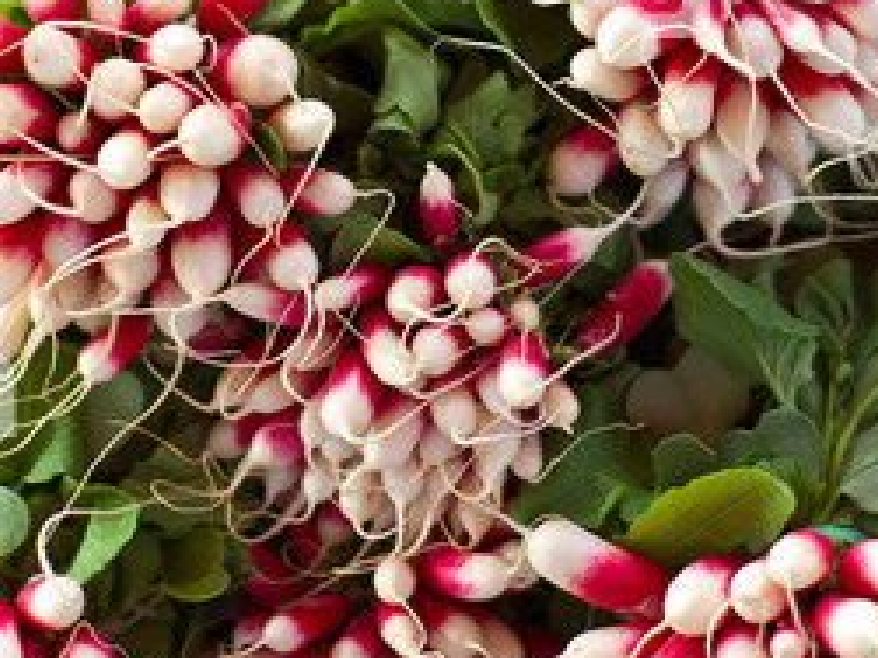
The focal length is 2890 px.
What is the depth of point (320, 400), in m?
0.884
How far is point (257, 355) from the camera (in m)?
0.896
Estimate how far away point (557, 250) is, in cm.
89.0
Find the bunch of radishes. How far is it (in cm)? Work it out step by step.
Pixel: (418, 386)
Edges: (232, 484), (662, 264)
Apparent span = sqrt((662 - 232)**2 + (484 - 264)**2) = 483 px
True span ~ 14.7 cm
Depth = focal length * true span / apparent span = 2890 * 14.7 / 483 = 88.0 cm
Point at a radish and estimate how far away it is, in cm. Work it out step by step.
Pixel: (596, 568)
Edges: (526, 537), (662, 600)
Apparent span = sqrt((662 - 526)**2 + (600 - 537)**2) = 150 px
True span ~ 4.5 cm
Depth = focal length * true span / apparent span = 2890 * 4.5 / 150 = 86.7 cm
